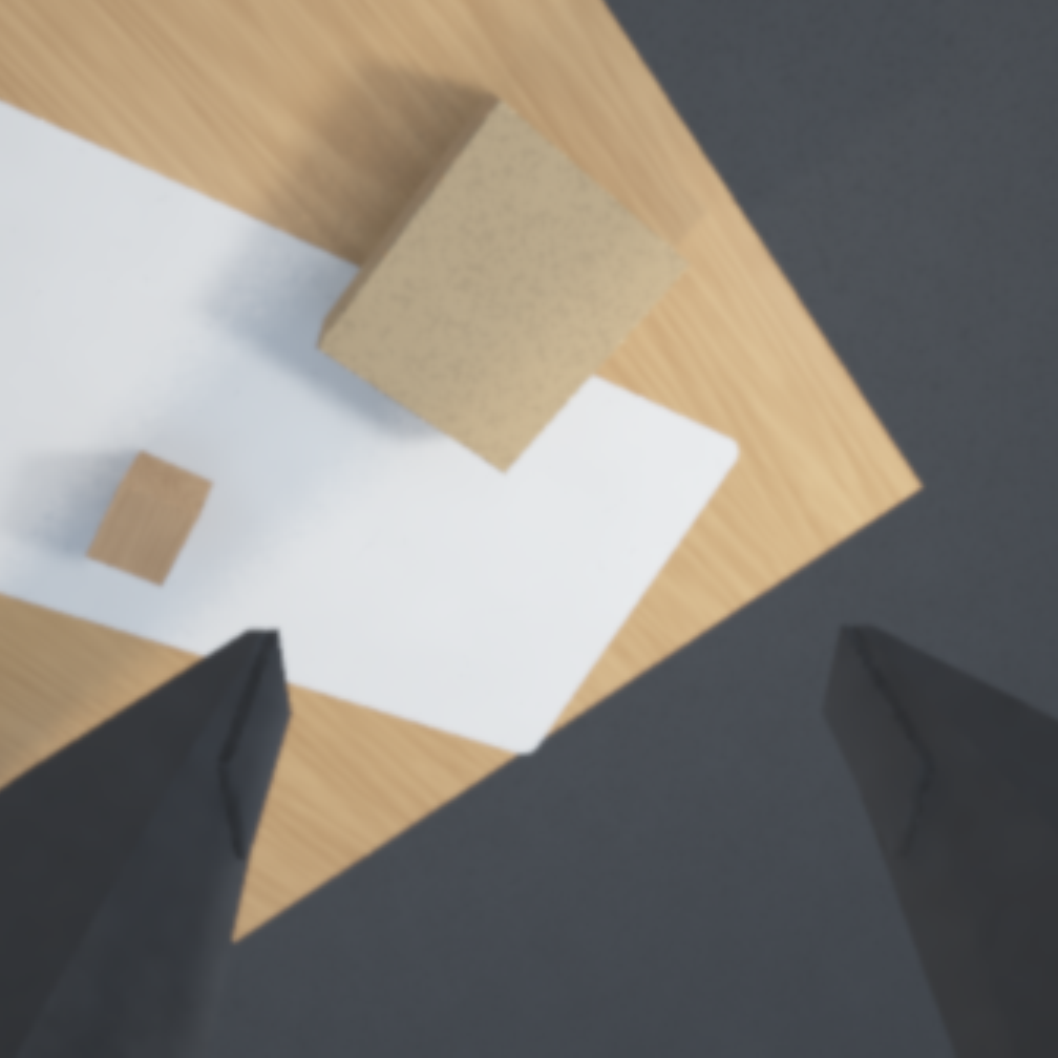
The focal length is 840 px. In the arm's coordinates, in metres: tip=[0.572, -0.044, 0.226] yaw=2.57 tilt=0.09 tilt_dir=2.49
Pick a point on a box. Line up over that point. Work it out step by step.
Box: pixel (499, 288)
Spot straight below the gripper: (462, 277)
Offset right in the picture ~ 0.015 m
Offset up in the picture ~ -0.005 m
Picture right, in the arm's axes = (cos(yaw), sin(yaw)) = (cos(2.57), sin(2.57)) = (-0.841, 0.541)
Picture up, in the arm's axes = (-sin(yaw), cos(yaw)) = (-0.541, -0.841)
Move = offset right * picture right + offset up * picture up = 0.015 * (-0.841, 0.541) + (-0.005) * (-0.541, -0.841) = (-0.010, 0.012) m
New position = tip + move = (0.572, -0.044) + (-0.010, 0.012) = (0.562, -0.032) m
Distance to move = sqrt((-0.010)**2 + 0.012**2) = 0.016 m
Already lined up (within 0.02 m)? 0.016 < 0.02, so yes
